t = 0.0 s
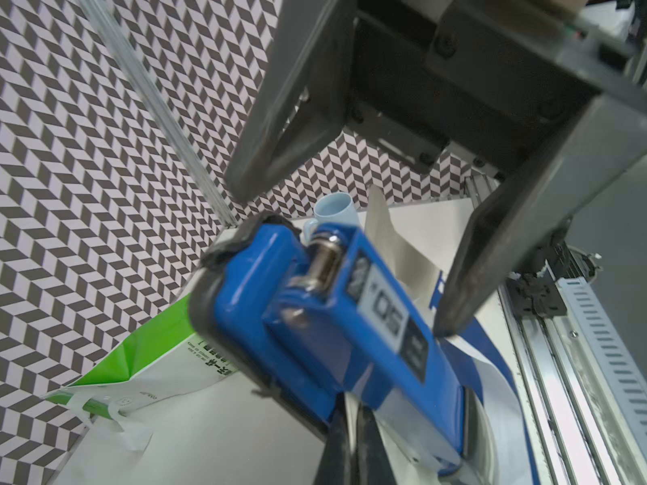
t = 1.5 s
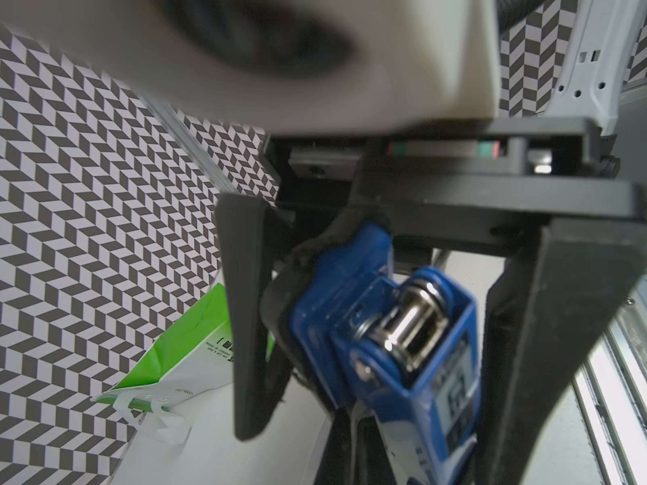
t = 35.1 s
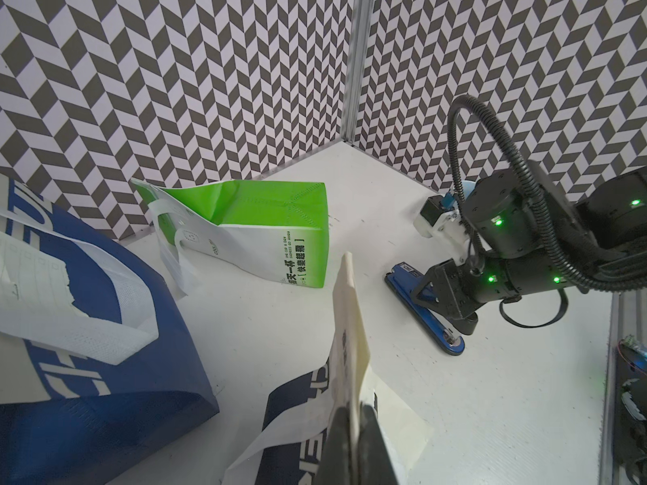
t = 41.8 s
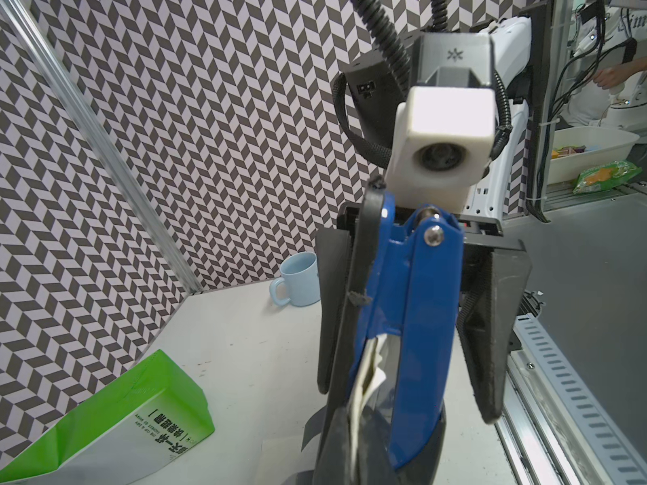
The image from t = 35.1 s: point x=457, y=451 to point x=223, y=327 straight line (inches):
12.9
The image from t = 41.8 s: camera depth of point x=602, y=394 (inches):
12.1
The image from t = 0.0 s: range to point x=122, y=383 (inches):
16.4
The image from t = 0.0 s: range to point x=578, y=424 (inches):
11.1
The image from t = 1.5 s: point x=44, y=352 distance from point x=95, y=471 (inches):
8.5
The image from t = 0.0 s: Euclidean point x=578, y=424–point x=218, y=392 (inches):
19.9
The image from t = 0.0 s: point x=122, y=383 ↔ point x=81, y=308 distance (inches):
7.6
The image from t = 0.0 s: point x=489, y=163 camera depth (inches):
4.9
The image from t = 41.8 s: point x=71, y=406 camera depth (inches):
20.4
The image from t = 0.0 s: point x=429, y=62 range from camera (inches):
4.0
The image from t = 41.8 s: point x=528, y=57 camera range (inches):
14.9
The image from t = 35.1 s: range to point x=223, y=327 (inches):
15.0
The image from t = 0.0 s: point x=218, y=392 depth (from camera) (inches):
18.0
